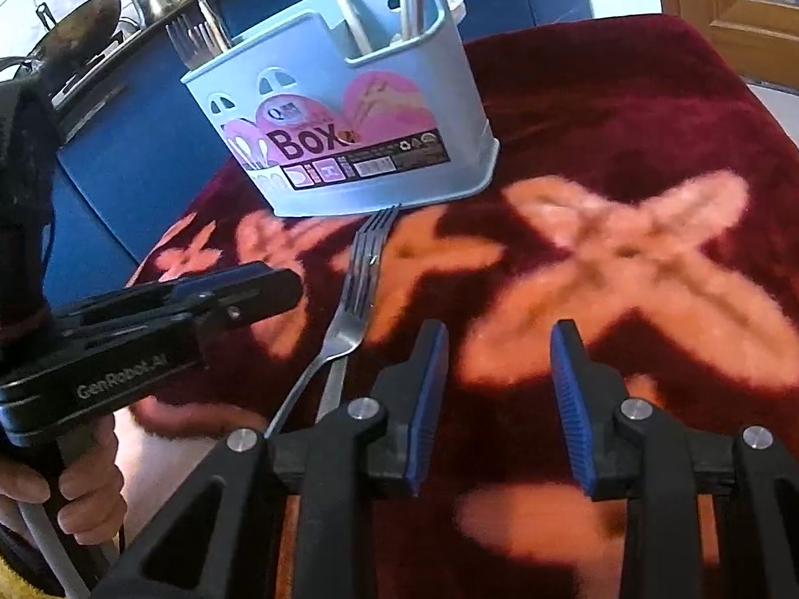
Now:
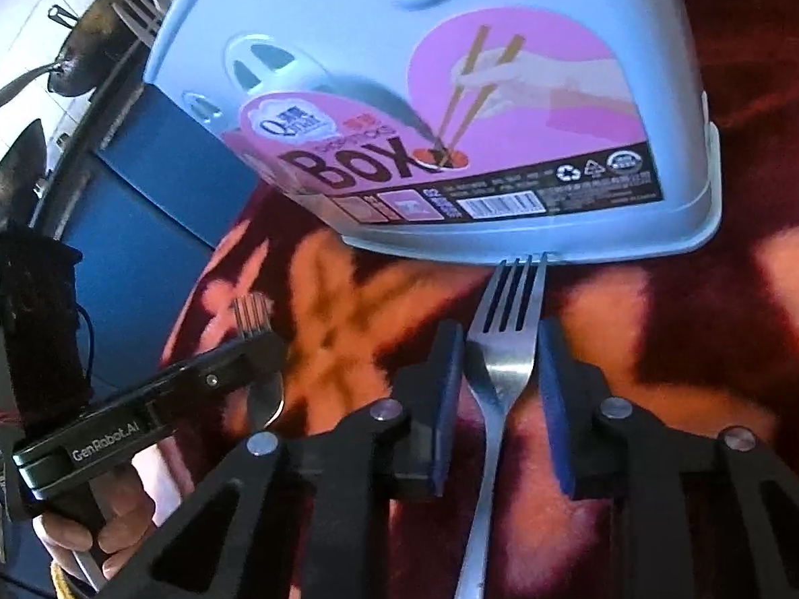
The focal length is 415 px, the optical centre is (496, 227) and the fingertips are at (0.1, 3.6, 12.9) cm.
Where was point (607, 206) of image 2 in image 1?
[423, 165]
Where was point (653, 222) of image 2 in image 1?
[448, 176]
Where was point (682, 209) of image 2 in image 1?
[462, 168]
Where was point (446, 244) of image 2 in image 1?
[343, 199]
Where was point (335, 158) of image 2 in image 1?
[297, 136]
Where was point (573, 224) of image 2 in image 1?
[408, 178]
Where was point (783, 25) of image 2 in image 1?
[570, 87]
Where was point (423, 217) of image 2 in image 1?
[334, 179]
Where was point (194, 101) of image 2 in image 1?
[217, 98]
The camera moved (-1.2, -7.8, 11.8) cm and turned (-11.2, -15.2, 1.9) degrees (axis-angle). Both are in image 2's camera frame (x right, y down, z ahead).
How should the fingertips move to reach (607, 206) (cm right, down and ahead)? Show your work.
Match in image 1: (423, 165)
Lens distortion: small
With the camera's turn undone = (423, 165) rotated by (11.2, 15.2, -1.9) degrees = (530, 80)
Parallax in y = 80 - 206 = -126 px
Pixels from centre = 80 - 227 = -147 px
Depth = (focal length * move down - pixels from centre * move ahead) / parallax = (415 * (-7.8) - (-147) * 11.8) / (-126) = (-3237 - (-1734.6)) / (-126) = -1502.4 / (-126) = 11.9 cm
Right of the camera = (x - centre x) * depth / focal length = (607 - 496) * 11.9 / 415 = 3.2 cm
Down from the camera = (y - centre y) * depth / focal length = (206 - 227) * 11.9 / 415 = -0.6 cm
Offset = (right, down, depth) - fingertips = (3.2, -0.6, 11.9) - (0.1, 3.6, 12.9) = (3.1, -4.2, -1.0) cm
Would closing now pinch that exact spot? no
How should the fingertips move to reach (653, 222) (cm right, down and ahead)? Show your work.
Match in image 1: (448, 176)
Lens distortion: small
With the camera's turn undone = (448, 176) rotated by (11.2, 15.2, -1.9) degrees = (556, 89)
Parallax in y = 89 - 222 = -133 px
Pixels from centre = 89 - 227 = -138 px
Depth = (focal length * move down - pixels from centre * move ahead) / parallax = (415 * (-7.8) - (-138) * 11.8) / (-133) = (-3237 - (-1628.4)) / (-133) = -1608.6 / (-133) = 12.1 cm
Right of the camera: about 4.8 cm
Down from the camera: about -0.2 cm
Offset = (right, down, depth) - fingertips = (4.8, -0.2, 12.1) - (0.1, 3.6, 12.9) = (4.7, -3.8, -0.8) cm
Would closing now pinch that exact spot? no
